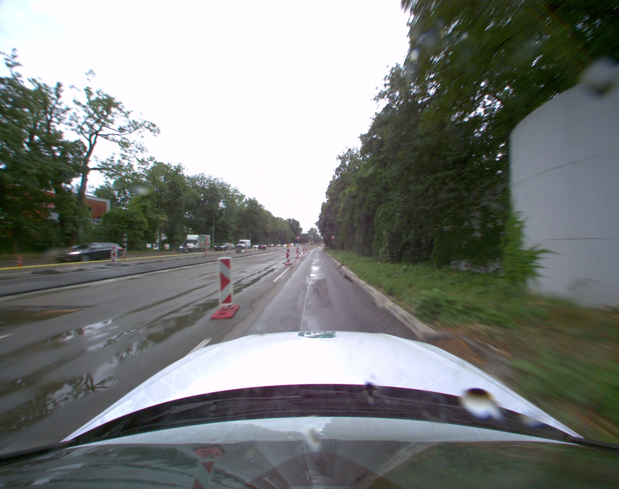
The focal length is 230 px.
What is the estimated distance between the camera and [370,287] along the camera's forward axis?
754cm

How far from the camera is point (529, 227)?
559cm

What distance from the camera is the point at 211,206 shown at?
153ft

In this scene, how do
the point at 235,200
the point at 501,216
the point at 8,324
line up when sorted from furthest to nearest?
the point at 235,200, the point at 501,216, the point at 8,324

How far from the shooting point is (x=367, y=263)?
1448cm

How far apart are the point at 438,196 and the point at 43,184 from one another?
95.4ft

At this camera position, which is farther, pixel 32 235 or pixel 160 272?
pixel 32 235

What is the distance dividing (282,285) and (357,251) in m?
21.6

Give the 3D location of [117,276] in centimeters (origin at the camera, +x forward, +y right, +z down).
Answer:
(1076, -914, 153)

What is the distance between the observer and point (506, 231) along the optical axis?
6631mm

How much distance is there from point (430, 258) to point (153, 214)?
37.7 metres

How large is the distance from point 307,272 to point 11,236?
29.1m

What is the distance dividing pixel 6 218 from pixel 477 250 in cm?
3202

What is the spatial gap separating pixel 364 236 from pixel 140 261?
2030 centimetres

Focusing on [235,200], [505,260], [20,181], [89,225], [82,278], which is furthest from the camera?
[235,200]

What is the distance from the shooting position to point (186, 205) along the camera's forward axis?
4557 cm

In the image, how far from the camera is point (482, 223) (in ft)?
35.5

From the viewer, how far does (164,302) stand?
6063 millimetres

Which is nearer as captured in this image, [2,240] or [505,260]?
[505,260]

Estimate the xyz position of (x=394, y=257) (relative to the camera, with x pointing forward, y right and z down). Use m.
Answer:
(15.29, 5.31, 0.94)

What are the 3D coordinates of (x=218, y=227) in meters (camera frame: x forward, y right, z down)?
(56.10, -23.07, -3.70)

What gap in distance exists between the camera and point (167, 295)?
22.6 feet

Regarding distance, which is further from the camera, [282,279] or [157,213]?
[157,213]
